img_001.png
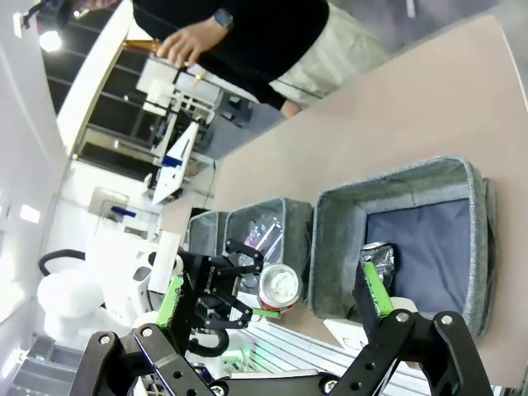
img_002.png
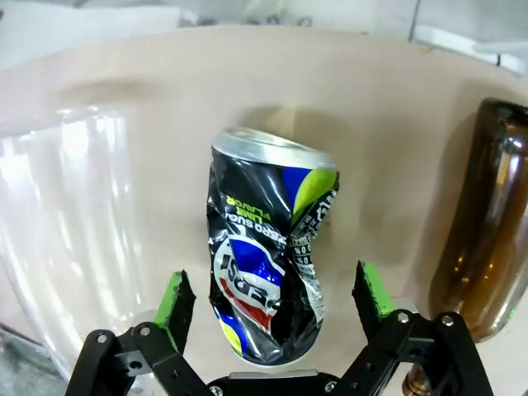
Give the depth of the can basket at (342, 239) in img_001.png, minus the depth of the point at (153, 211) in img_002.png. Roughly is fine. 36 cm
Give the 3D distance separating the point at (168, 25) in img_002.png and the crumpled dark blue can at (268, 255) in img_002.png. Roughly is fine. roughly 12 cm
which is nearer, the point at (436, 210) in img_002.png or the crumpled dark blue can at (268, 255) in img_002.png the crumpled dark blue can at (268, 255) in img_002.png
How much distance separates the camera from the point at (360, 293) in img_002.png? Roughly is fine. roughly 13 cm
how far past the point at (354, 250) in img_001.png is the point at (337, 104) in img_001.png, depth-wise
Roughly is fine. roughly 19 cm
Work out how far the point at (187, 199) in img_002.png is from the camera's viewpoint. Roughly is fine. roughly 16 cm
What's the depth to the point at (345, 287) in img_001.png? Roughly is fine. roughly 51 cm
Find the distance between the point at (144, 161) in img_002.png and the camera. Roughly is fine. roughly 15 cm
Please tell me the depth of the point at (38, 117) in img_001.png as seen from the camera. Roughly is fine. roughly 296 cm
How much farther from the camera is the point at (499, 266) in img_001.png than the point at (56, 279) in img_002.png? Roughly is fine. 9 cm
